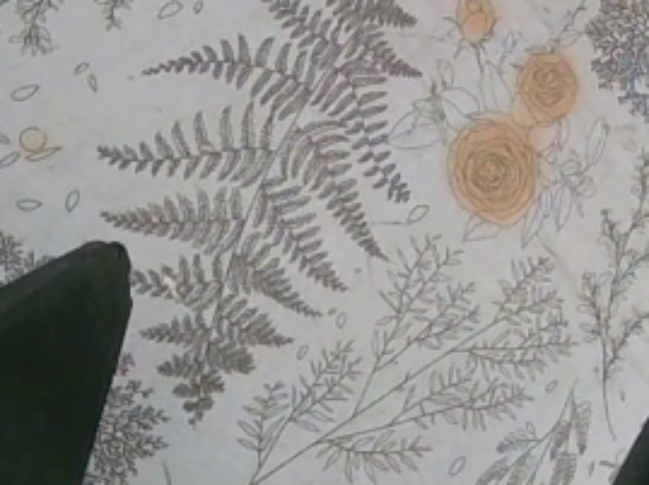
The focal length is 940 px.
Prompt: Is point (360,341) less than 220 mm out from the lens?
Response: no

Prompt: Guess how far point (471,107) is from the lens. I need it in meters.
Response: about 0.341 m

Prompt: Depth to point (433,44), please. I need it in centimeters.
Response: about 33.6 cm

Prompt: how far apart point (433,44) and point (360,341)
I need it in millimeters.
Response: about 109 mm

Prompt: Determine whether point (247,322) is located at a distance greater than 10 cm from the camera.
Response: yes

